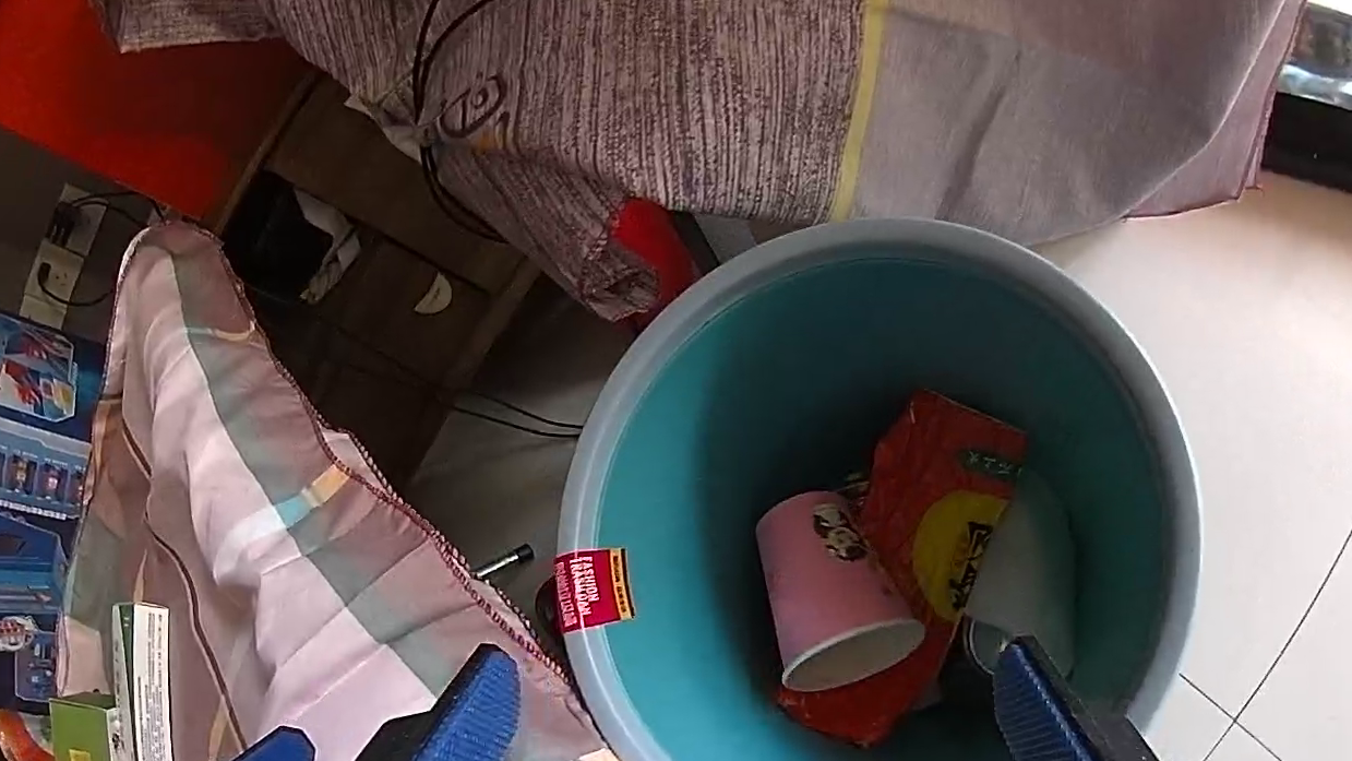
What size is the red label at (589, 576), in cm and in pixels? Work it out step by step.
Actual size: about 3.1 cm
Edges: (585, 549), (598, 626)
Size in pixels = sqrt((598 - 585)^2 + (626 - 549)^2) = 78 px
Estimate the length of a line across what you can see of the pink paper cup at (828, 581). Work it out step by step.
Actual size: about 10.2 cm
Edges: (798, 495), (862, 680)
Size in pixels = sqrt((862 - 798)^2 + (680 - 495)^2) = 196 px
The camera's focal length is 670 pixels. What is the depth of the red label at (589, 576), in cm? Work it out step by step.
Depth = focal length * actual size / size in pixels = 670 * 3.1 / 78 = 26.6 cm
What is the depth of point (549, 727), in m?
0.22
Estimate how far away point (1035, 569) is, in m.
0.33
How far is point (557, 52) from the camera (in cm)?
25.9
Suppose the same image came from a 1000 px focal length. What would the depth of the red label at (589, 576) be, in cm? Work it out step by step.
Depth = focal length * actual size / size in pixels = 1000 * 3.1 / 78 = 39.7 cm
